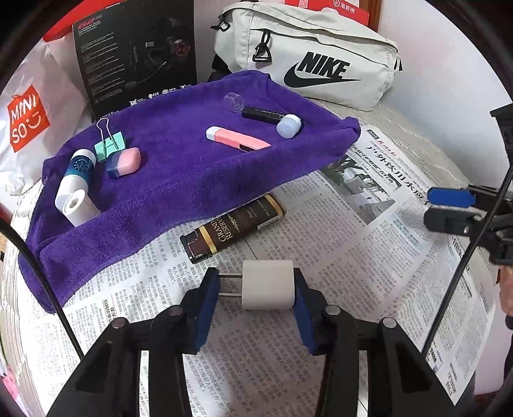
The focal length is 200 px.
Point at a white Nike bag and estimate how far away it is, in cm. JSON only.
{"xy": [320, 61], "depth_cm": 23.4}
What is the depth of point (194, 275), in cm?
12.7
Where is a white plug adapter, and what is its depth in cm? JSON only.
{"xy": [267, 285], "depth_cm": 10.1}
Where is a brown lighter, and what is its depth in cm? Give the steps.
Position in the image: (232, 227)
Edge pixels: (186, 251), (279, 202)
Apparent size = √((279 - 186)² + (251 - 202)²) = 105 px
Actual size ≈ 7.6 cm
Distance = focal length × actual size / apparent size = 200 × 7.6 / 105 = 14.5 cm
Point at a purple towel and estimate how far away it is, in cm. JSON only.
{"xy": [179, 179], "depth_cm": 12.3}
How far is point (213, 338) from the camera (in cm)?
10.3
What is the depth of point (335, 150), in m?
0.178
